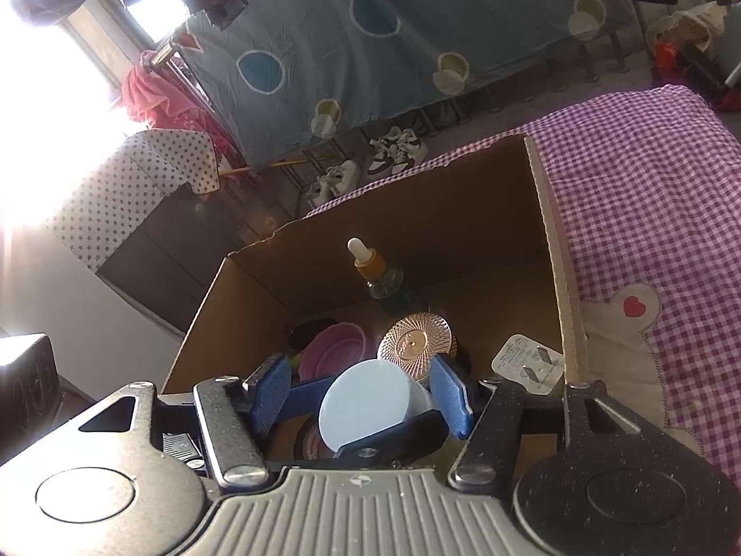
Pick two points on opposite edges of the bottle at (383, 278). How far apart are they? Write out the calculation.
Actual size ~ 2.7 cm
Edge pixels: (369, 289), (397, 268)
Size in pixels = sqrt((397 - 369)**2 + (289 - 268)**2) = 35 px
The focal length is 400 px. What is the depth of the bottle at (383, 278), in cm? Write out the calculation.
Distance = focal length * actual size / size in pixels = 400 * 2.7 / 35 = 30.9 cm
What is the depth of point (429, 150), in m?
1.501
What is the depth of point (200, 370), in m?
0.321
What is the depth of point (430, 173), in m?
0.269
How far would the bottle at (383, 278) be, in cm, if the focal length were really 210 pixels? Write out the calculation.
Distance = focal length * actual size / size in pixels = 210 * 2.7 / 35 = 16.2 cm
